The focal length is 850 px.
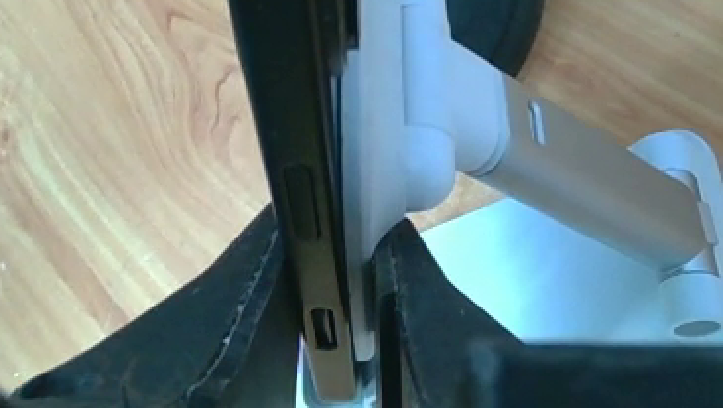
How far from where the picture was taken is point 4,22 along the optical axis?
0.393 metres

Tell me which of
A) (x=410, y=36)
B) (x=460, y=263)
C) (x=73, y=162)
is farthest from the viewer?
(x=73, y=162)

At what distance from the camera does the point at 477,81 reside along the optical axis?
0.141 m

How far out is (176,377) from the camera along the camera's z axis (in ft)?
0.255

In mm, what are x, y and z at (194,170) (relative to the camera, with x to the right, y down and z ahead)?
(-63, -13, 321)

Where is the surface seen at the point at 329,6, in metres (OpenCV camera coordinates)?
(-0.003, -0.021, 0.089)

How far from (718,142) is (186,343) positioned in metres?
0.177

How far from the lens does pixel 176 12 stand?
13.07 inches

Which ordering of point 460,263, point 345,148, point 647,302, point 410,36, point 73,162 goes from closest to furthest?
point 345,148
point 410,36
point 647,302
point 460,263
point 73,162

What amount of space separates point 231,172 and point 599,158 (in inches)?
6.92

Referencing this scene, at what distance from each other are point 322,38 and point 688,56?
169mm

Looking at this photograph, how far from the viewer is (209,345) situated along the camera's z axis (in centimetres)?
8.7

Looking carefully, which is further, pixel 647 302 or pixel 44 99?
pixel 44 99

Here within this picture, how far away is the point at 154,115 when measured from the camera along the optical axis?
335 millimetres

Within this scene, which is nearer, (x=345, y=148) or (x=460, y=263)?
(x=345, y=148)

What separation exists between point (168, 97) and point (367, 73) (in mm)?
216

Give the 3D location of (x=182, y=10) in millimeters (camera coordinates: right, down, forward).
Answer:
(-71, -77, 330)

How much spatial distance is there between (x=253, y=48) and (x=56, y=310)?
0.994 feet

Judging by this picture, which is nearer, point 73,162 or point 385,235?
point 385,235

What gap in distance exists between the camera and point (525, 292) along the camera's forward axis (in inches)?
8.96

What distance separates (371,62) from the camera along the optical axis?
13.1 cm

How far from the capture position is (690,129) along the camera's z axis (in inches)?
8.85

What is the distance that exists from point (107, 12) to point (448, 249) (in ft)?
0.634
